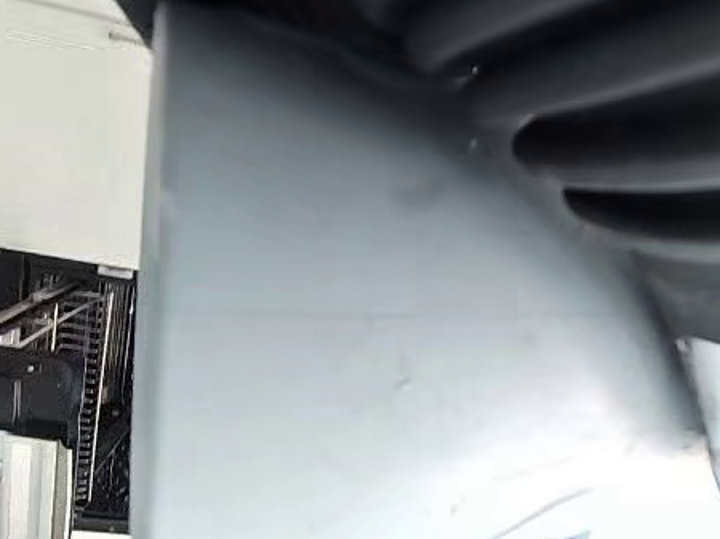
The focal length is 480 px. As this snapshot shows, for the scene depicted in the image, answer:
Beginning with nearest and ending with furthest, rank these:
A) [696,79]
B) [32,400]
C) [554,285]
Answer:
[696,79] → [554,285] → [32,400]

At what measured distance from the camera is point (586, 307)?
71 millimetres

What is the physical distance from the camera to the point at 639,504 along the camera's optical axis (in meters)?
0.080

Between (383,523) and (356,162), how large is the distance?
0.047 meters

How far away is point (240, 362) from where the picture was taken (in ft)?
0.202

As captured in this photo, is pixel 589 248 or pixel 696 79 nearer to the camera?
pixel 696 79

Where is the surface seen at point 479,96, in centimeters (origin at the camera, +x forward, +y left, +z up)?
(6.1, -1.6, 2.3)

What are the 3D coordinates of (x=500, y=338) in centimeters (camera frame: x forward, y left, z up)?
(6.8, -2.0, -1.0)

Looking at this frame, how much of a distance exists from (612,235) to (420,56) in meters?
0.036

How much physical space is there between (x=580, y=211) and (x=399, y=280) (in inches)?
1.10

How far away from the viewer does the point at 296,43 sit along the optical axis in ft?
0.206

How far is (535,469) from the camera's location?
71mm

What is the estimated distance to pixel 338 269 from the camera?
6.2 cm

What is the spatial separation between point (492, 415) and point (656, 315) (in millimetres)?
33

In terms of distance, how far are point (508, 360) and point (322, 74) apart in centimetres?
4.7

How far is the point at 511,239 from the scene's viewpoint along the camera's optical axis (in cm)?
6.8

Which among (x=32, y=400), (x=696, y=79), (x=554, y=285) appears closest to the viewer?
(x=696, y=79)

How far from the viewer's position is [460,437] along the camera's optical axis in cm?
6.6

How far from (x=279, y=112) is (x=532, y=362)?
1.92 inches

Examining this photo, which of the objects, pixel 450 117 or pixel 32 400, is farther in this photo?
pixel 32 400

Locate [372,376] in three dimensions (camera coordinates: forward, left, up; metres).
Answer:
(0.063, -0.002, -0.013)

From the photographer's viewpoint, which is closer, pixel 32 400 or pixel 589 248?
pixel 589 248

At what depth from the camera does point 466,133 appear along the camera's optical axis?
6.6 centimetres
